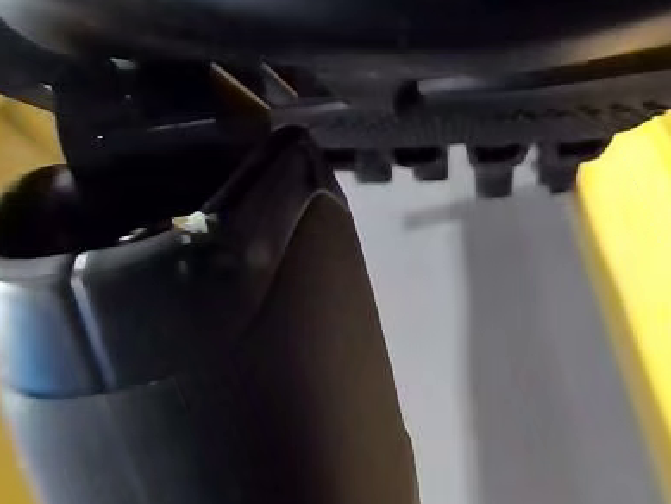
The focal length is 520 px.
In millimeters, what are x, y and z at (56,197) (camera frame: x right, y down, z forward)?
(-35, -7, 72)

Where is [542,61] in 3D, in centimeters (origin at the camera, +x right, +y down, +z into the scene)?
(2.4, -2.2, 5.8)

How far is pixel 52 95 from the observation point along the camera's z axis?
0.234 feet

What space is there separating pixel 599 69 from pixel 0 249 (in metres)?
0.07

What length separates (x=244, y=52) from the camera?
6.1 cm

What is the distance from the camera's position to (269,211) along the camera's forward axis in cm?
6.3

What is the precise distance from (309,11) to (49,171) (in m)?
0.04

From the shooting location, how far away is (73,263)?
0.06 metres

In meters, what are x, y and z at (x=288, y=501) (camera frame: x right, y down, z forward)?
(-0.005, 0.029, 0.064)

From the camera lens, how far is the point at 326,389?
0.07m

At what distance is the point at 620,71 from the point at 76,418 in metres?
0.07

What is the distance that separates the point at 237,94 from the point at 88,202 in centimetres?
2.4

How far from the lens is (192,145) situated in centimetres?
6.9

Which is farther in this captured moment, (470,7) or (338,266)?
(338,266)

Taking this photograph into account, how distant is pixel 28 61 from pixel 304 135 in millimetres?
35

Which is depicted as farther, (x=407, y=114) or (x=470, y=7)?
(x=407, y=114)

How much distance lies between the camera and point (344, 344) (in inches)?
2.92

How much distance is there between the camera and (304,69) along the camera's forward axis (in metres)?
0.06

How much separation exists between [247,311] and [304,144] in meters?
0.03

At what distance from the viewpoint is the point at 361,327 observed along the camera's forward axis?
0.265ft
